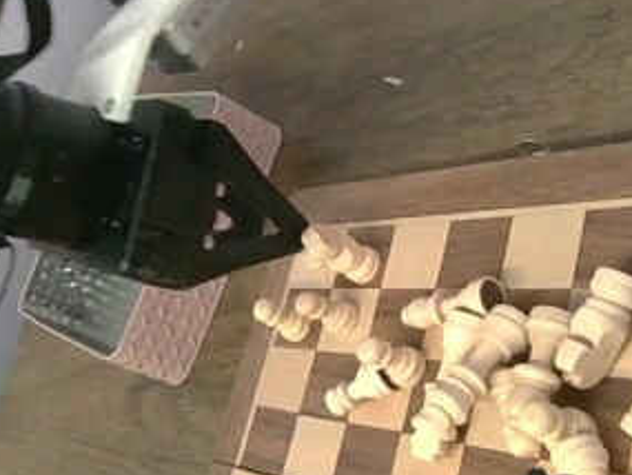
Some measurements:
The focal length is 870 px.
Tell me the distance from the viewpoint to pixel (222, 442). Answer in cm. No need to be exact. Just the number.
Answer:
42
Depth reading at pixel (398, 471)? Answer in cm. No need to be exact. Just the number.
Answer:
34
Given 100 centimeters, is pixel (249, 320) nearer the camera than that?
Answer:
yes
Pixel (14, 431) and pixel (606, 52): which is further from the camera?
Answer:
pixel (14, 431)
how far away is pixel (502, 305) from the camera in this shot
Answer in cm. No need to be exact. Just the number.
Answer:
32
Could you estimate how far pixel (287, 411) is from the camera? Answer in cm. No need to be exact. Just the number.
Answer:
40
how far pixel (398, 471) from pixel (14, 431)
Answer in cm. No need to be exact. Just the number.
Answer:
42
